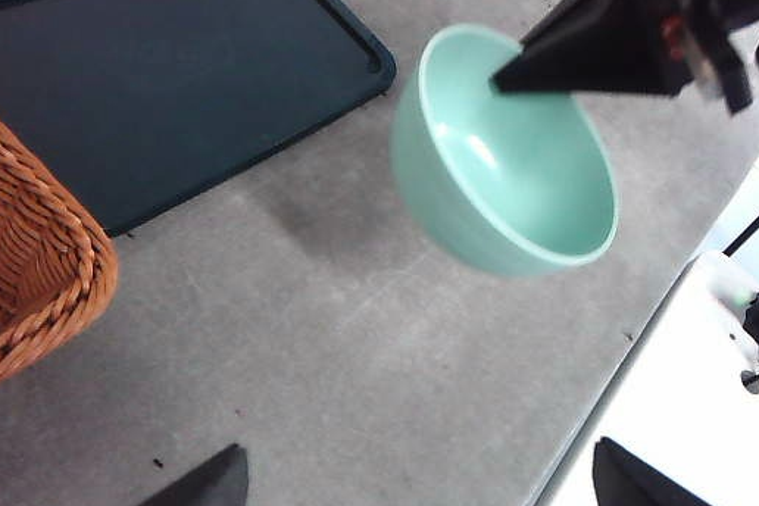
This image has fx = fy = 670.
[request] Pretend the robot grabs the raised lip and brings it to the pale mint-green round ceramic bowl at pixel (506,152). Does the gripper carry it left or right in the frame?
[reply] right
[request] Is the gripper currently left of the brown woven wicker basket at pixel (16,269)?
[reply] no
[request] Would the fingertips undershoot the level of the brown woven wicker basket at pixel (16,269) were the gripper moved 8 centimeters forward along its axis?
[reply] yes
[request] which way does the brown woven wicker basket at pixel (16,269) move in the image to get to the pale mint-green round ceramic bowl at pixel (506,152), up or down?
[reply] up
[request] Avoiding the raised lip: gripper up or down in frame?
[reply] down
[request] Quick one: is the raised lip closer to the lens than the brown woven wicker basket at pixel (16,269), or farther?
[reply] farther
